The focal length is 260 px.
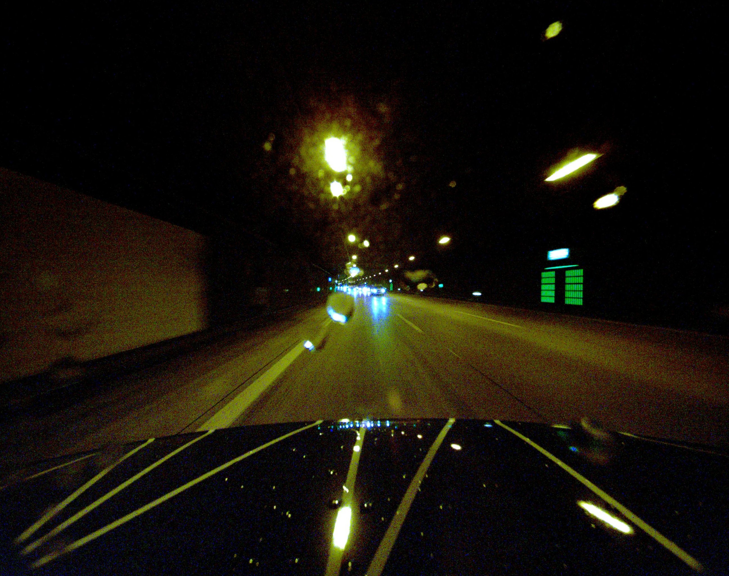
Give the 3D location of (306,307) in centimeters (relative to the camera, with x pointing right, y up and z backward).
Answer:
(-501, -137, -2142)

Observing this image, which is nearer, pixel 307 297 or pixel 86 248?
pixel 86 248

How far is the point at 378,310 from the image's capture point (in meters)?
17.9

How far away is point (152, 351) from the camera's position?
6620 mm

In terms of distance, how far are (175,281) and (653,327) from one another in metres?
14.8

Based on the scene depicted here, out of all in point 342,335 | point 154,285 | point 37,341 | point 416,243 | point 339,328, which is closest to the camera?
point 37,341

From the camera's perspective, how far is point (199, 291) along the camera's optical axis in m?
8.43

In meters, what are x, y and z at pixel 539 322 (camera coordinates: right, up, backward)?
(6.93, -1.25, -10.20)

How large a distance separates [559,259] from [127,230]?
57.3 ft

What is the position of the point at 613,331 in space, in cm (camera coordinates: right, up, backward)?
(765, -124, -792)

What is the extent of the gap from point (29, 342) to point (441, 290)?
33723 millimetres

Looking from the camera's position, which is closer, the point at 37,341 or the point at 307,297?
the point at 37,341

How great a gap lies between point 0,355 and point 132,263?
2.70 meters

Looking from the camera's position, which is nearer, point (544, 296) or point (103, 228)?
point (103, 228)

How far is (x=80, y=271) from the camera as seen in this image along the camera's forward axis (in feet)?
16.1

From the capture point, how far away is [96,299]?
5.20 m

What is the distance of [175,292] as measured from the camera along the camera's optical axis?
24.2 feet

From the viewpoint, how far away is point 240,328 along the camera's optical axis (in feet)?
34.6

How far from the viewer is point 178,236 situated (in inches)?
295

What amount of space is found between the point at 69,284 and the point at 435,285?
35386mm

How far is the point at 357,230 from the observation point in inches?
611

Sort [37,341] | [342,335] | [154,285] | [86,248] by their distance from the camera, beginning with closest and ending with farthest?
[37,341]
[86,248]
[154,285]
[342,335]

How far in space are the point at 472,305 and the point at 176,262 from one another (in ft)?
56.4
